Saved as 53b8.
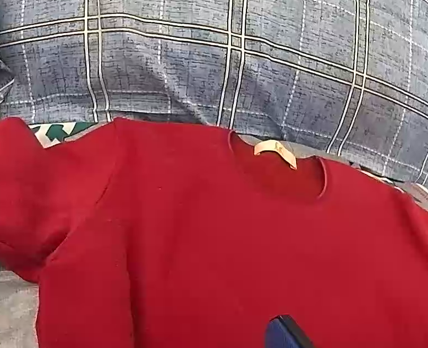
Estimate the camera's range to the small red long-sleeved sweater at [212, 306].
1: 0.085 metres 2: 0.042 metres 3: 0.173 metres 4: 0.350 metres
3
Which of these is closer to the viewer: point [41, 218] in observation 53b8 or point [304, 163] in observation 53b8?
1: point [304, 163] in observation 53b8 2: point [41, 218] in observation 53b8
2
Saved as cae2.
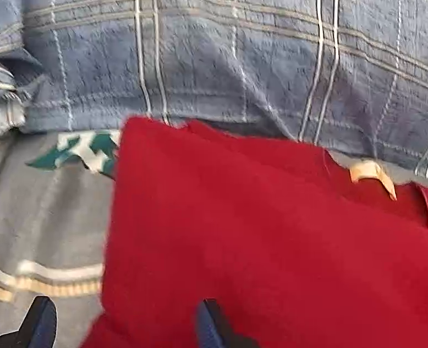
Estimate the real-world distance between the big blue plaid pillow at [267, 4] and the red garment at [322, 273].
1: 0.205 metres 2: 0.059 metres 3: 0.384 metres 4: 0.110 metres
1
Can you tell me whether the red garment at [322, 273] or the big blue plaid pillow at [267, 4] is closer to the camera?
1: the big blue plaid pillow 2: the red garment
2
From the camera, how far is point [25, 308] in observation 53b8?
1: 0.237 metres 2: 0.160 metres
2
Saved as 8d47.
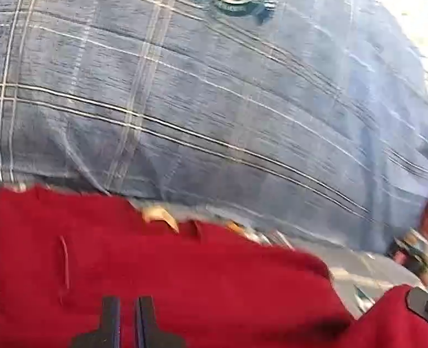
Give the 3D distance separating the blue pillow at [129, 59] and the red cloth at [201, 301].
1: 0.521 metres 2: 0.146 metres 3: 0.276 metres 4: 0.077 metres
3
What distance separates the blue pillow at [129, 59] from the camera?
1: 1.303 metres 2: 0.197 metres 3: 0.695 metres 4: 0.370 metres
4
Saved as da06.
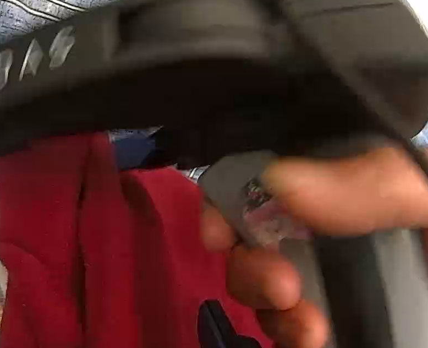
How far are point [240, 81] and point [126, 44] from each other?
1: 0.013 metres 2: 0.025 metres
2
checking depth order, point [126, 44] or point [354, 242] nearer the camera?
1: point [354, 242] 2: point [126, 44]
2
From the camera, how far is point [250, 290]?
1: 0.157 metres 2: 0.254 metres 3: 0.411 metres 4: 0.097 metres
4
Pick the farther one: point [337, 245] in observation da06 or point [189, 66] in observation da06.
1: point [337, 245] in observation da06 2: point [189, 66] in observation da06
1
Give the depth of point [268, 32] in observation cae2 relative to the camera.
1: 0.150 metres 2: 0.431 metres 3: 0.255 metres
3
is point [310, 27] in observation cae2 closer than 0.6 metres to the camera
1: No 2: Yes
2
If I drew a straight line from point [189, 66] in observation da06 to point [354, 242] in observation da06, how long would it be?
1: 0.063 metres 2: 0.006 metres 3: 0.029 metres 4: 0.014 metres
1
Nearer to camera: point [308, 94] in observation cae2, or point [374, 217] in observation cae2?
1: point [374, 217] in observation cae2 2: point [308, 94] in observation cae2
1
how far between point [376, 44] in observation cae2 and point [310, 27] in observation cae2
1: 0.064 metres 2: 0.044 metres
1
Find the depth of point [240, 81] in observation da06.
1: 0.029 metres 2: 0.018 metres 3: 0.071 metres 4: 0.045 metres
3
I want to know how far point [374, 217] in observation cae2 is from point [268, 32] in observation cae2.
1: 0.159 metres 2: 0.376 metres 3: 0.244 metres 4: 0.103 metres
1
